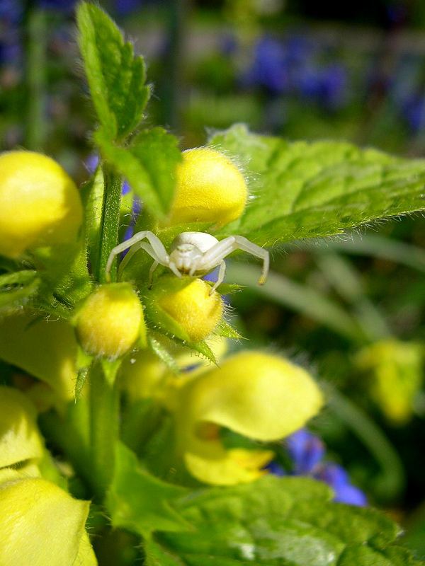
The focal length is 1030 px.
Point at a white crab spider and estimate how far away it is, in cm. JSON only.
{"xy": [189, 254], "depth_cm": 6.7}
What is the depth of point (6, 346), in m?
0.076
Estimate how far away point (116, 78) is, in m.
0.066
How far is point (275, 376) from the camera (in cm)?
8.4
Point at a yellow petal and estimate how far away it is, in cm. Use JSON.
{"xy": [253, 397], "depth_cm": 8.2}
